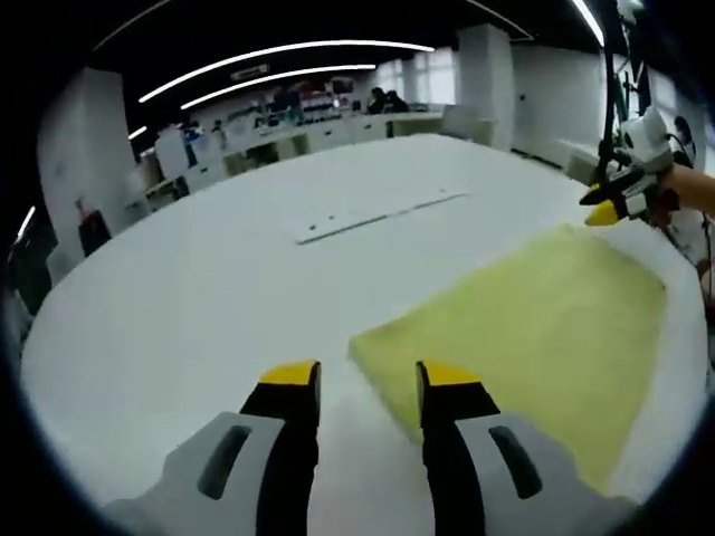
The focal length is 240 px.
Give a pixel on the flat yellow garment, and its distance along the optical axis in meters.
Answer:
(536, 335), 0.149 meters

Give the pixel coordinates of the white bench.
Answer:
(201,290)

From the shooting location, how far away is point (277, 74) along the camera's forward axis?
4.20 metres

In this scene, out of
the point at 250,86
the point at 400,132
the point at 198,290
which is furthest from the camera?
the point at 250,86

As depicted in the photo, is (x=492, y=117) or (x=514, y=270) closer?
(x=514, y=270)

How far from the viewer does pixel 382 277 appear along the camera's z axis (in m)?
0.23

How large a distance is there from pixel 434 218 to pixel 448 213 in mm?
27

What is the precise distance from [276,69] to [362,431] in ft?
21.97

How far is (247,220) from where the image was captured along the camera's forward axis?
37.6 cm

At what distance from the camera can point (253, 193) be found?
0.50m

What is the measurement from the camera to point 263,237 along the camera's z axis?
0.32 m

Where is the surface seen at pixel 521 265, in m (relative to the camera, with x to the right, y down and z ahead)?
(0.165, 0.003, 0.217)

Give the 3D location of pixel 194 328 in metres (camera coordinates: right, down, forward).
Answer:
(-0.177, 0.069, 0.189)

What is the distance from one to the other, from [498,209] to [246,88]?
6663mm

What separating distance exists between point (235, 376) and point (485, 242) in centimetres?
29.1

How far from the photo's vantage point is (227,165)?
67.64 inches

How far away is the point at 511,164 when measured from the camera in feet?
1.77

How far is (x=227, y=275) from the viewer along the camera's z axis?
0.26 metres

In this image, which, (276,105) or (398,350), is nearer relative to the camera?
(398,350)
